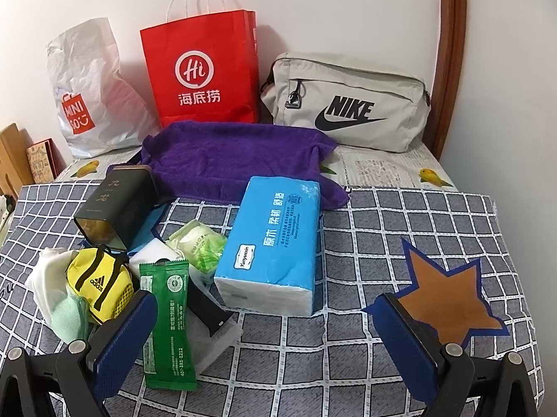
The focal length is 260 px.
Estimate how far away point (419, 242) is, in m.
0.299
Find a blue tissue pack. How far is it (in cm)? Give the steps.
Pixel: (274, 244)
Endpoints: (226, 242), (315, 248)
Size in the image = √((315 - 226)² + (248 - 242)²) = 89 px
True size ≈ 8.5 cm
Depth = focal length · true size / size in the image = 260 · 8.5 / 89 = 24.8 cm
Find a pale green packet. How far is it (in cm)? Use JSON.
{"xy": [199, 246], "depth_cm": 29.1}
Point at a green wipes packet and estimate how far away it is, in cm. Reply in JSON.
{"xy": [168, 320], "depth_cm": 21.2}
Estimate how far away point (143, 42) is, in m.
0.402
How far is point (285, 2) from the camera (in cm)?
43.1
